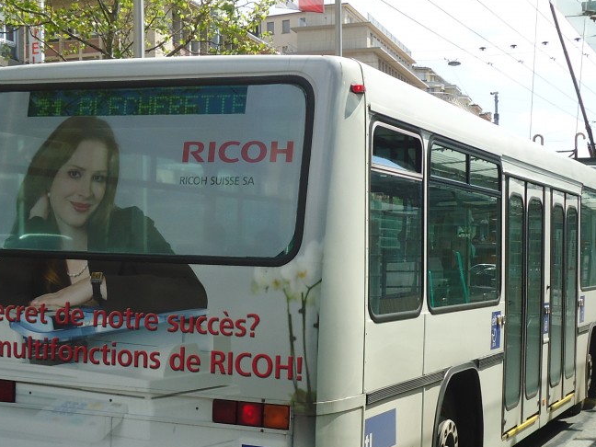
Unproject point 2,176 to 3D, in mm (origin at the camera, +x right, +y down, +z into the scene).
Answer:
(-1663, -264, 5864)

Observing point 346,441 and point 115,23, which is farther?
point 115,23

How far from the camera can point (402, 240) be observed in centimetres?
586

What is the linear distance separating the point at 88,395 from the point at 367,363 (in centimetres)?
146

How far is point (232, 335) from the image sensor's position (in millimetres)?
5090

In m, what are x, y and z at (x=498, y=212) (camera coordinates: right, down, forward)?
(1.51, -0.08, 7.73)

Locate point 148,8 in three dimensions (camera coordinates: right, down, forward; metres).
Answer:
(-3.35, -4.82, 23.53)

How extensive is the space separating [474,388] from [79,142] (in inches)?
129

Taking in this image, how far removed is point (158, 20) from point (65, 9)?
2.08 meters

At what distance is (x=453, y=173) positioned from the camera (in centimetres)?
672

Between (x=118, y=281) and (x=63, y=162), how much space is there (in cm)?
78

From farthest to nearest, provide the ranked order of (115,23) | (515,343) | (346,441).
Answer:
(115,23) > (515,343) > (346,441)

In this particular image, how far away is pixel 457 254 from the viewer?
679 cm

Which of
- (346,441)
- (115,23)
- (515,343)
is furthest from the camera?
(115,23)

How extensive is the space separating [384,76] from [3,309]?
243cm

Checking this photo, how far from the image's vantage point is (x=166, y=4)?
931 inches

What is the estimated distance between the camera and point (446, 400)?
6.79 m

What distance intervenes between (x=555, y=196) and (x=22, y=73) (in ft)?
17.9

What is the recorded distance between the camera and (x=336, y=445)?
501cm

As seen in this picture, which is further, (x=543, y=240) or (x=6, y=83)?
(x=543, y=240)

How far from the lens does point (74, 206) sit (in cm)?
561

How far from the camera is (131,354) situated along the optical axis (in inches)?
208

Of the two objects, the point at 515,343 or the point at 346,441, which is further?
the point at 515,343
